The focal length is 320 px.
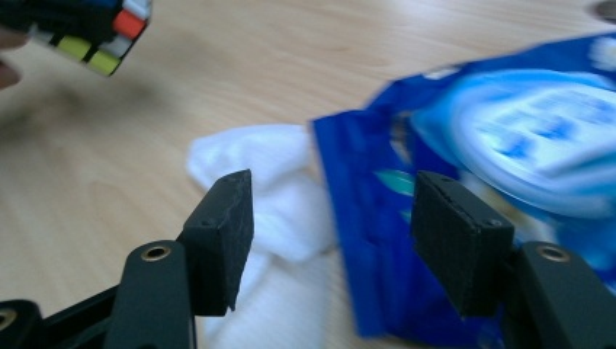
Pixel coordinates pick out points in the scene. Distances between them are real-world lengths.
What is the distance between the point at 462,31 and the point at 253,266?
0.886ft

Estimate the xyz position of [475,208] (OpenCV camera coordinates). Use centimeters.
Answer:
(3.9, 0.8, 7.3)

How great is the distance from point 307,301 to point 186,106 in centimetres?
18.7

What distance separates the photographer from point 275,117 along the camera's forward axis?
23.9cm

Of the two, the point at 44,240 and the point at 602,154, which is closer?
the point at 602,154

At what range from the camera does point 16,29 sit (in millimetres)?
187

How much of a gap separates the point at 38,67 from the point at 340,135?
0.36m

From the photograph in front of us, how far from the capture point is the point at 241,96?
0.852 feet

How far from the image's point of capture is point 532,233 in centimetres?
12.7

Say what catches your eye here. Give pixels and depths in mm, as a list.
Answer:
- blue wet-wipe pack (525, 146): 137 mm
- crumpled white wipe (268, 175): 199 mm

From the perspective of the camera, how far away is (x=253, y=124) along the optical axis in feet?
0.78

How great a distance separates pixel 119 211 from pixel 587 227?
244 mm

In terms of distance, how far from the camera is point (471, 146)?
0.14 metres

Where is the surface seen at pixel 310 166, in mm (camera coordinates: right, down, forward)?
(2, -5, 207)

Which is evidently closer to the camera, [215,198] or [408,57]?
[215,198]

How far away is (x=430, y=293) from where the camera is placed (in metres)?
0.12

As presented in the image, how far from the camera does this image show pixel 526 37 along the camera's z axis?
0.871 ft

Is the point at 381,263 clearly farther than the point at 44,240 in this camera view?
No
